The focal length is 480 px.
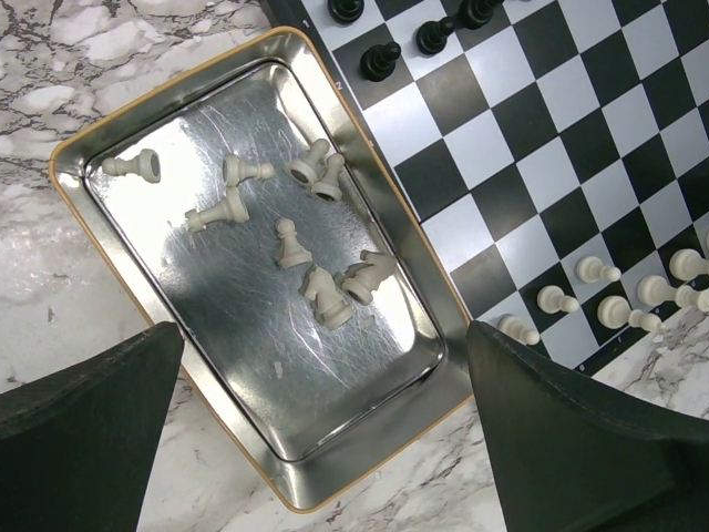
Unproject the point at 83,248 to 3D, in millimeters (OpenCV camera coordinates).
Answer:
(-129, -8, 225)

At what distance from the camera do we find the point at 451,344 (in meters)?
0.273

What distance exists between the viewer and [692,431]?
6.3 cm

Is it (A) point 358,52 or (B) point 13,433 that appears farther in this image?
(A) point 358,52

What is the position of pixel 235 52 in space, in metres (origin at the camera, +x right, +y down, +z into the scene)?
(-0.047, -0.083, 0.187)

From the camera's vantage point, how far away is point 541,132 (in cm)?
26.5

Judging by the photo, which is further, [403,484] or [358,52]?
[403,484]

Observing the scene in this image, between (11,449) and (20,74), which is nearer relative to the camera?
(11,449)

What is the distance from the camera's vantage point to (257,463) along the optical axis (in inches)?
8.20

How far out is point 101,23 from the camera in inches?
8.52

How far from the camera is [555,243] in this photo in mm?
276

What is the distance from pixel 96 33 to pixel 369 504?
0.285 meters

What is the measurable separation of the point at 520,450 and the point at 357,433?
16.5cm

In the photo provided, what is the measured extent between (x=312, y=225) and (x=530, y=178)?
122 mm

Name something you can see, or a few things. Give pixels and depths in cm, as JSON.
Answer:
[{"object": "tan-rimmed tin", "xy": [236, 321], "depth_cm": 24.5}, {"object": "board", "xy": [603, 144], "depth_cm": 27.7}]

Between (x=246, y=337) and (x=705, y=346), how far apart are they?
0.317 meters

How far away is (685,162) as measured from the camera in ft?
0.966

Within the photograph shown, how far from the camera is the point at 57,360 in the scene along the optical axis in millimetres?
227
